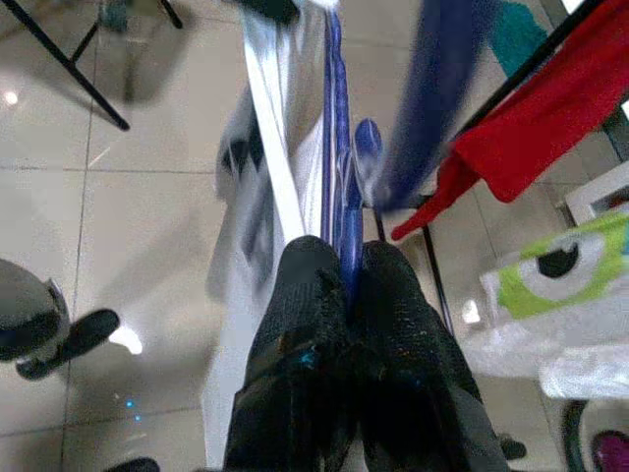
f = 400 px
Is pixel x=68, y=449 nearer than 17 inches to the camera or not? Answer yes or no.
No

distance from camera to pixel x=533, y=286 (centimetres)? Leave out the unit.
71.3

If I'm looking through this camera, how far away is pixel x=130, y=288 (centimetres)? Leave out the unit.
80.8

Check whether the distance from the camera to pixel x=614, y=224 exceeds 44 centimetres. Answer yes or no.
Yes

